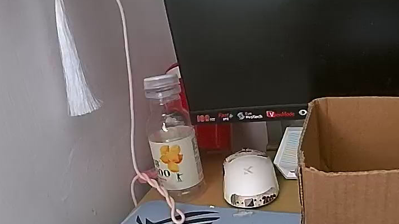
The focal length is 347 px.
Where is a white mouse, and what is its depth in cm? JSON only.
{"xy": [250, 176], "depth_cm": 37.9}
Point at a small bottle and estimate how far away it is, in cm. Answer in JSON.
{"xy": [173, 146], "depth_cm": 38.4}
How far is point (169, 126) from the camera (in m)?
0.387
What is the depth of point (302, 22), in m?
0.301
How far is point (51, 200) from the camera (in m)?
0.332
